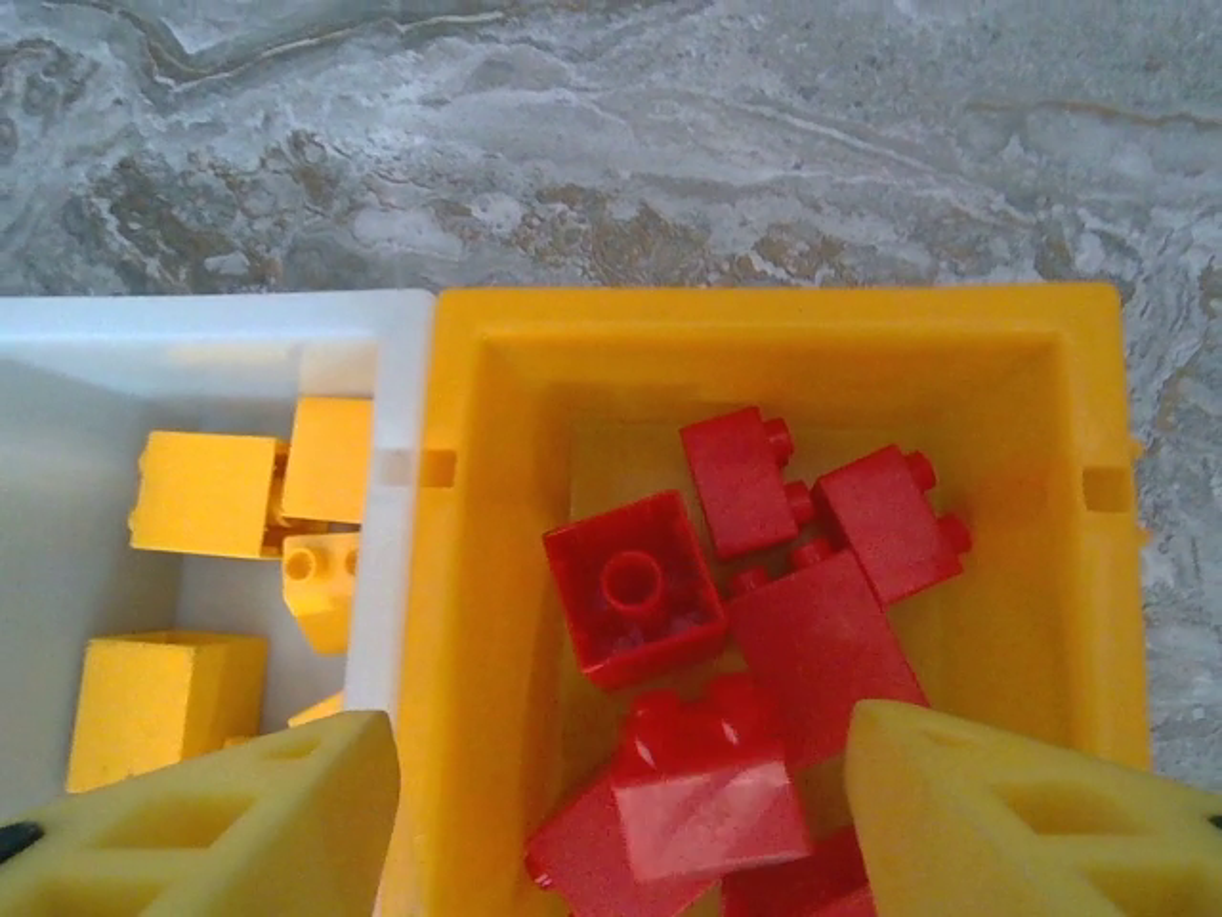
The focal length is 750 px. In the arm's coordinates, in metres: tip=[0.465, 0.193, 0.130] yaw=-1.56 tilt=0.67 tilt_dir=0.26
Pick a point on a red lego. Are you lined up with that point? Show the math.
Red lego: at (638, 593)
Where the gripper would land if lowered straight down: (673, 697)
Error right in the picture ≈ -0.010 m
Error up in the picture ≈ 0.021 m
Picture right, in the arm's axes = (cos(yaw), sin(yaw)) = (cos(-1.56), sin(-1.56)) = (0.011, -1.000)
Picture up, in the arm's axes = (-sin(yaw), cos(yaw)) = (1.000, 0.011)
Move = error right × picture right + error up × picture up = -0.010 × (0.011, -1.000) + 0.021 × (1.000, 0.011) = (0.021, 0.010) m
New position = tip + move = (0.465, 0.193) + (0.021, 0.010) = (0.486, 0.203) m
Length of the move = √(0.021² + 0.010²) = 0.023 m
Lined up (within 0.02 m)? 0.023 ≥ 0.02, so no
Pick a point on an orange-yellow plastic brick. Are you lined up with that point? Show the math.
Orange-yellow plastic brick: at (167, 696)
Where the gripper would land if lowered straight down: (673, 697)
Error right in the picture ≈ -0.131 m
Error up in the picture ≈ -0.003 m
Picture right, in the arm's axes = (cos(yaw), sin(yaw)) = (cos(-1.56), sin(-1.56)) = (0.011, -1.000)
Picture up, in the arm's axes = (-sin(yaw), cos(yaw)) = (1.000, 0.011)
Move = error right × picture right + error up × picture up = -0.131 × (0.011, -1.000) + (-0.003) × (1.000, 0.011) = (-0.004, 0.131) m
New position = tip + move = (0.465, 0.193) + (-0.004, 0.131) = (0.461, 0.324) m
Length of the move = √((-0.004)² + 0.131²) = 0.131 m
Lined up (within 0.02 m)? 0.131 ≥ 0.02, so no
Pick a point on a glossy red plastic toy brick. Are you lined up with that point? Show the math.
Glossy red plastic toy brick: at (871, 501)
Where the gripper would land if lowered straight down: (673, 697)
Error right in the picture ≈ 0.043 m
Error up in the picture ≈ 0.040 m
Picture right, in the arm's axes = (cos(yaw), sin(yaw)) = (cos(-1.56), sin(-1.56)) = (0.011, -1.000)
Picture up, in the arm's axes = (-sin(yaw), cos(yaw)) = (1.000, 0.011)
Move = error right × picture right + error up × picture up = 0.043 × (0.011, -1.000) + 0.040 × (1.000, 0.011) = (0.040, -0.043) m
New position = tip + move = (0.465, 0.193) + (0.040, -0.043) = (0.505, 0.150) m
Length of the move = √(0.040² + (-0.043)²) = 0.059 m
Lined up (within 0.02 m)? 0.059 ≥ 0.02, so no
